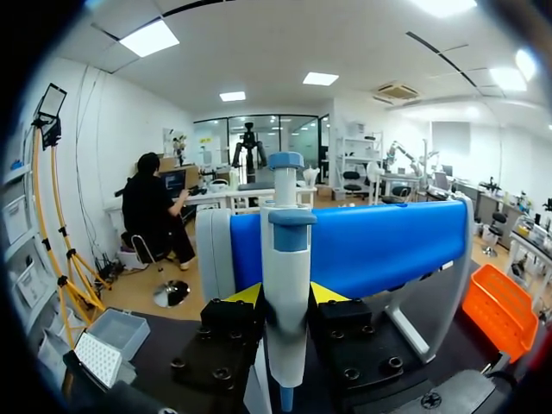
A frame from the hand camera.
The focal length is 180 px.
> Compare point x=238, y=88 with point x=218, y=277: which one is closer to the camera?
Point x=218, y=277.
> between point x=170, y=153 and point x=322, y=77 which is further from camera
Point x=170, y=153.
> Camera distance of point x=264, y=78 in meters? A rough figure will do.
2.9 meters.
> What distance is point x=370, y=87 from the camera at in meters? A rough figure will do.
2.9 meters.
